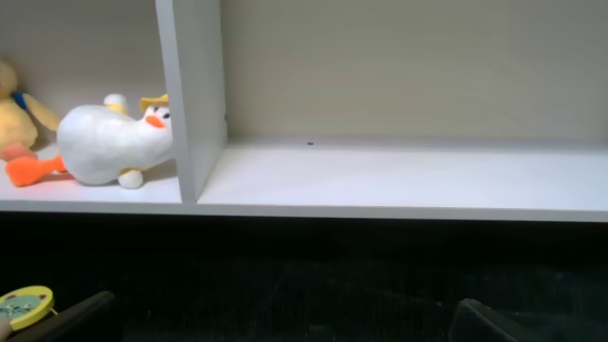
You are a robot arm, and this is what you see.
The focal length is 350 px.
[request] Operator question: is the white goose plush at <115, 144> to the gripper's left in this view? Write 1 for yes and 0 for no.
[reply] 1
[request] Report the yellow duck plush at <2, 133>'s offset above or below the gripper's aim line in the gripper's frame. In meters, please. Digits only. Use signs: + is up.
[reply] -0.046
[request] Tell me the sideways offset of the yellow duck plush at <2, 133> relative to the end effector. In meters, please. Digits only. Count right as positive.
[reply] -0.318
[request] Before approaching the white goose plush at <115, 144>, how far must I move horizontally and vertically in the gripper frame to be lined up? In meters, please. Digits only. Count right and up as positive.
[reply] [-0.163, -0.037]
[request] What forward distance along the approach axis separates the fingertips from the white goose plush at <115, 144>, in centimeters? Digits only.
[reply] 22.6
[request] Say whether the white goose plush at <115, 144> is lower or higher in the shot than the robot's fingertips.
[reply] higher
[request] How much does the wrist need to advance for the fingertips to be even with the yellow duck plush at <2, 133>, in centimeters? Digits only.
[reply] 28.6
